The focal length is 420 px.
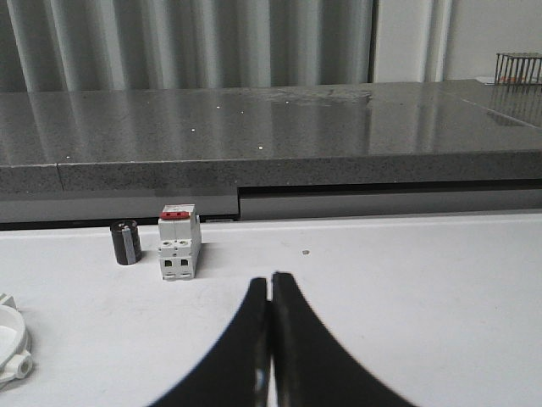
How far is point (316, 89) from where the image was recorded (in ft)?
3.296

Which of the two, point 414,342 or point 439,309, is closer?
point 414,342

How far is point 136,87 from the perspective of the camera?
1134 mm

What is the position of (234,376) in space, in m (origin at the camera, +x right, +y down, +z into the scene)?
(-0.006, 0.030, 0.069)

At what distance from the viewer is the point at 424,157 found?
0.537 metres

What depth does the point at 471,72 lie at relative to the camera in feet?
3.691

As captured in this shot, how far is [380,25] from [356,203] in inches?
26.62

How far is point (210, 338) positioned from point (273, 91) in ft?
2.329

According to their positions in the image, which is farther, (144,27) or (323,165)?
(144,27)

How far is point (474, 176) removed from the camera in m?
0.551

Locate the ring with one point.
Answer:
(10, 342)

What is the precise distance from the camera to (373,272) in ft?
1.525

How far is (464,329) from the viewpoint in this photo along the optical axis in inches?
15.05

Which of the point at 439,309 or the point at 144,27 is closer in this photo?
the point at 439,309

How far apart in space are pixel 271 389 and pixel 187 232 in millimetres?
373

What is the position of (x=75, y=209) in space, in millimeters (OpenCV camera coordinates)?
(-263, 21, 575)

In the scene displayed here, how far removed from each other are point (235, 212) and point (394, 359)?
296mm

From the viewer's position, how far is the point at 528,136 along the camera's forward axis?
59.9cm
